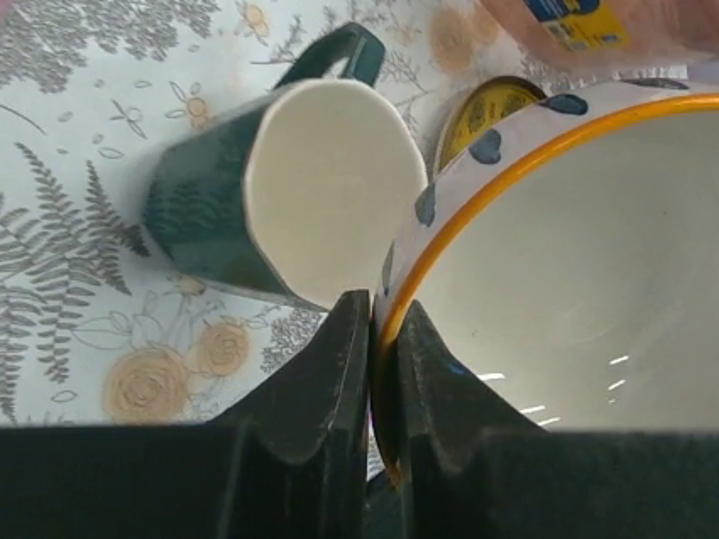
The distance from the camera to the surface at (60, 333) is 11.1 in.
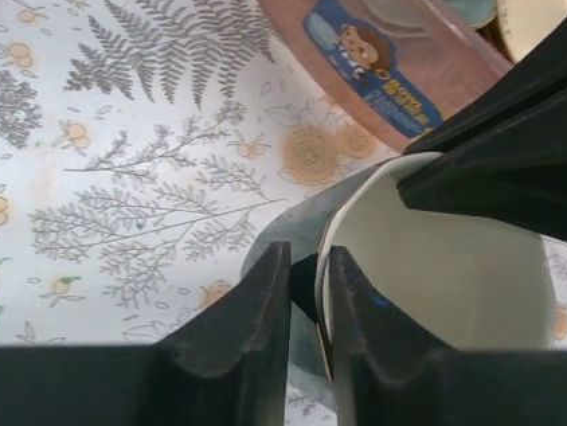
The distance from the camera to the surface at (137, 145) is 13.3 in.
